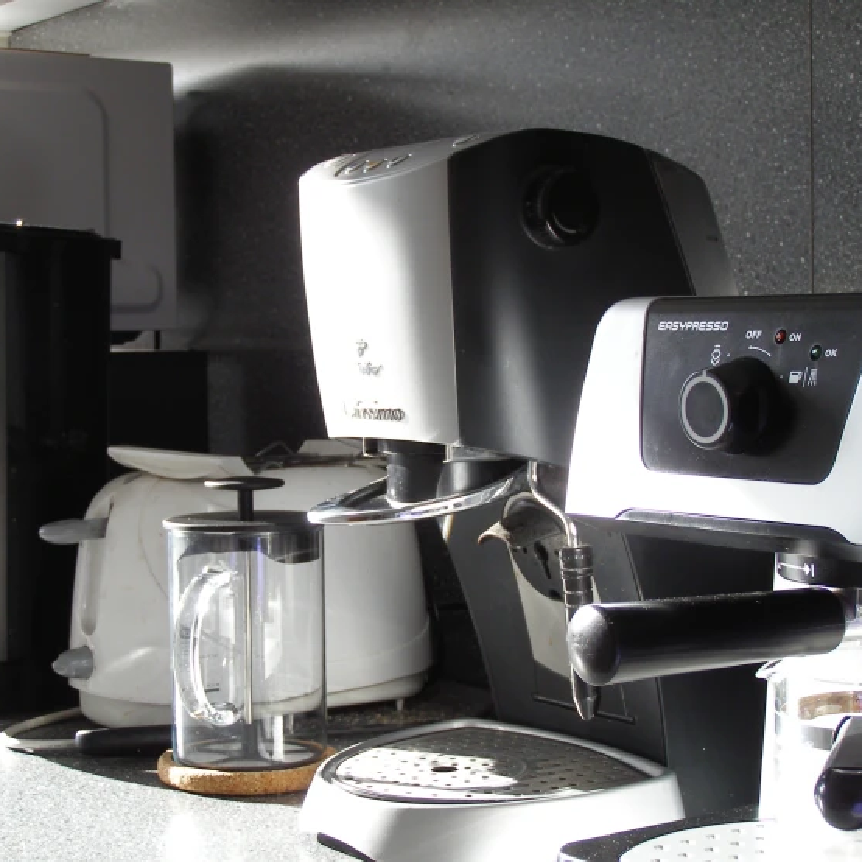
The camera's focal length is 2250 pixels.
I wonder which is bigger, the stainless drip tray at (478, 767) or the cork trivet. Reply in plain English. In the comparison of the stainless drip tray at (478, 767) and the cork trivet, the larger is the stainless drip tray.
Would a ruler show the white appliance at (142, 582) as wider than 0.1 metres? Reply YES or NO. YES.
0.065 metres of clearance, enough for the black portafilter grip at (702, 632)? Reply YES or NO. YES.
Hey, how wide's the french press (m)? A rough figure will do. Reply in plain English. The french press is approximately 0.1 metres in width.
I want to know how far the cork trivet is from the camera. [m] A rough figure will do. Reply in plain English. The camera is separated from the cork trivet by 1.3 metres.
which is larger the french press or the black portafilter grip at (702, 632)
Reply in plain English. Comparing the french press with the black portafilter grip at (702, 632) by longest dimension, the larger is the french press.
